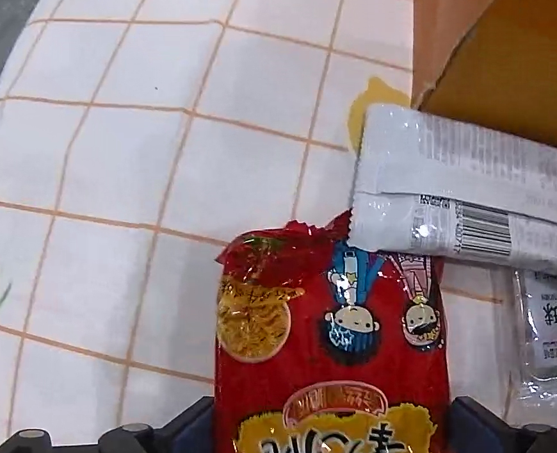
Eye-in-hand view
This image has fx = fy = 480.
### Can the camera see the red noodle-snack bag right now? True or false?
True

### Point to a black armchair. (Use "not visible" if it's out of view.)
not visible

### Give the pixel coordinates of a white packet. (Use "not visible" if it's out of view.)
(500, 204)

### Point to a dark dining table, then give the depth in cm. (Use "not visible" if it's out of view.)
not visible

